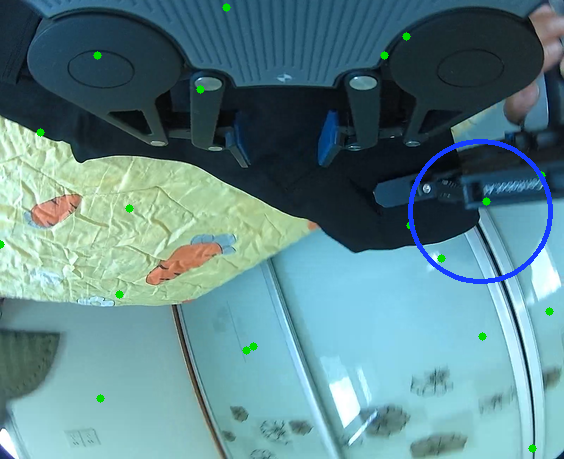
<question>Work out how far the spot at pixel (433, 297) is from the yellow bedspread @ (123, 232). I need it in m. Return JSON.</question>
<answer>{"answer_m": 0.786}</answer>
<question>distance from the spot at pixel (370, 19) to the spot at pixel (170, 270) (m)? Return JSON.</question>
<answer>{"answer_m": 0.514}</answer>
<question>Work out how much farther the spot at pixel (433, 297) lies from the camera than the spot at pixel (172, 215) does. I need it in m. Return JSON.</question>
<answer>{"answer_m": 0.353}</answer>
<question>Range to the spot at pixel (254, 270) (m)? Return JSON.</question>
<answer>{"answer_m": 1.077}</answer>
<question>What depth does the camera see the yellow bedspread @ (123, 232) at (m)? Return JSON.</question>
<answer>{"answer_m": 0.317}</answer>
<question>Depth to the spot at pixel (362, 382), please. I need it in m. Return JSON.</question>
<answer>{"answer_m": 0.759}</answer>
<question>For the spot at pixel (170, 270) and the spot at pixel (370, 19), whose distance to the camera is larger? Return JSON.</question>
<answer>{"answer": "spot at pixel (170, 270)"}</answer>
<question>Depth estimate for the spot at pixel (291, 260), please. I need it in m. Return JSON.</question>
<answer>{"answer_m": 1.013}</answer>
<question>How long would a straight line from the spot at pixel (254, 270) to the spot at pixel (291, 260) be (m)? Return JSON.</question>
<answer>{"answer_m": 0.172}</answer>
